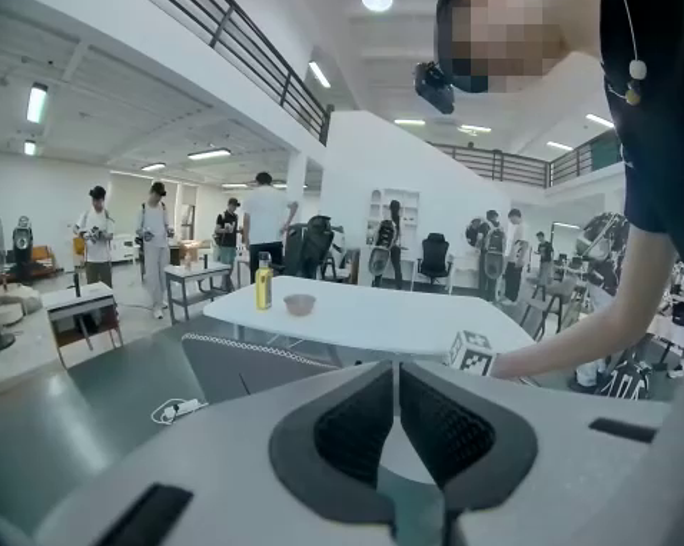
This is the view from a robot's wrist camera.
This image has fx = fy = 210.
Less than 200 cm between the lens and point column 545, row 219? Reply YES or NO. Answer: NO.
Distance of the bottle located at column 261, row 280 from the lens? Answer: 76 cm.
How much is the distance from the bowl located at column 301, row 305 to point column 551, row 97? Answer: 704 cm.
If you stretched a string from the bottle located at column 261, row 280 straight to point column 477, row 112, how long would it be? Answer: 755 cm.
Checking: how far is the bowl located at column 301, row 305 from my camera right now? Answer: 76 cm.
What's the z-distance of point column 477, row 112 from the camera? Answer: 465 cm.
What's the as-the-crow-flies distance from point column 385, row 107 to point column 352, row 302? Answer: 751 cm.
